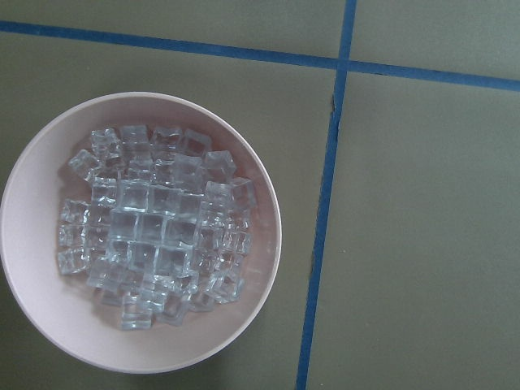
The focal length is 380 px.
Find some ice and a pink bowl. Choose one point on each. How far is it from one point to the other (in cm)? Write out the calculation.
Ice: at (84, 162), depth ≈ 31.2 cm
Pink bowl: at (62, 306), depth ≈ 30.1 cm
Gap in the image plane ≈ 11.7 cm
Depth gap = 31.2 − 30.1 = 1.1 cm
Straight-line distance = √(gap in the image plane² + depth gap²) = √(11.7² + 1.1²) = 11.8 cm
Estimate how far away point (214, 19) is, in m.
0.36
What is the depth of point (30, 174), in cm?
28.0
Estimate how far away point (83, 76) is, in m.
0.36
